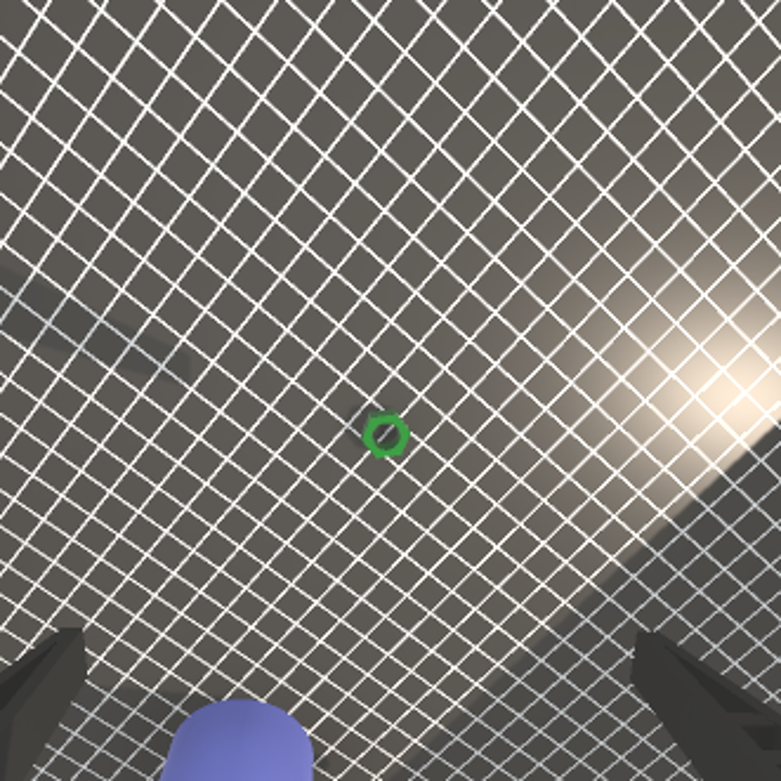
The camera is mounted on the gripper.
(1) Would the gripper still be short of the nut located at (390,447) after advancing 24 cm in the direction it points? Write 1 for yes and 0 for no.
Solution: 0
(2) if the hand moves 5.4 cm straight ahead, does it still fall short of the spot at (768,107)
Write 1 for yes and 0 for no.
Solution: 1
(3) Side of the nut located at (390,447) with respect to the end effector: left or right?
Solution: right
(4) Is it the spot at (48,10) or the spot at (395,163) that's closer to the gripper fingers?
Solution: the spot at (395,163)
(5) What is the up/down distance the TCP must travel in the tool frame to align with the spot at (768,107), in cm? Round it.
Solution: 12 cm up
